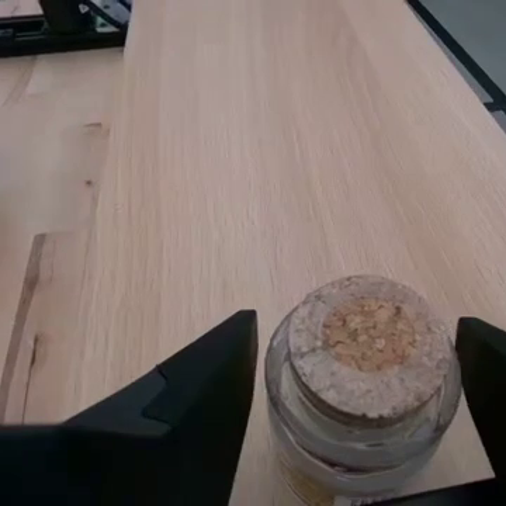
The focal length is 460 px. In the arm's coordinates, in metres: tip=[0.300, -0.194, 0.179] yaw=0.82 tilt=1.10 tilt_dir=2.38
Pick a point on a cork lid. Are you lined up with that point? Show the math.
Cork lid: at (356, 368)
Where the gripper would land, going straight down: (360, 333)
Offset right in the picture ≈ -0.003 m
Offset up in the picture ≈ -0.016 m
Picture right, in the arm's axes = (cos(yaw), sin(yaw)) = (cos(0.82), sin(0.82)) = (0.682, 0.731)
Picture up, in the arm's axes = (-sin(yaw), cos(yaw)) = (-0.731, 0.682)
Move = offset right × picture right + offset up × picture up = -0.003 × (0.682, 0.731) + (-0.016) × (-0.731, 0.682) = (0.010, -0.013) m
Goal = tip + move = (0.300, -0.194) + (0.010, -0.013) = (0.310, -0.207) m
Distance to move = √(0.010² + (-0.013)²) = 0.016 m
Lined up (within 0.02 m)? 0.016 < 0.02, so yes
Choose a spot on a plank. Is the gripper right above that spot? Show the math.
Plank: at (273, 127)
Where the gripper would land, going straight down: (360, 333)
Offset right in the picture ≈ -0.033 m
Offset up in the picture ≈ 0.145 m
Picture right, in the arm's axes = (cos(yaw), sin(yaw)) = (cos(0.82), sin(0.82)) = (0.682, 0.731)
Picture up, in the arm's axes = (-sin(yaw), cos(yaw)) = (-0.731, 0.682)
Move = offset right × picture right + offset up × picture up = -0.033 × (0.682, 0.731) + 0.145 × (-0.731, 0.682) = (-0.129, 0.075) m
Goal = tip + move = (0.300, -0.194) + (-0.129, 0.075) = (0.171, -0.119) m
Distance to move = √((-0.129)² + 0.075²) = 0.149 m
Lined up (within 0.02 m)? 0.149 ≥ 0.02, so no
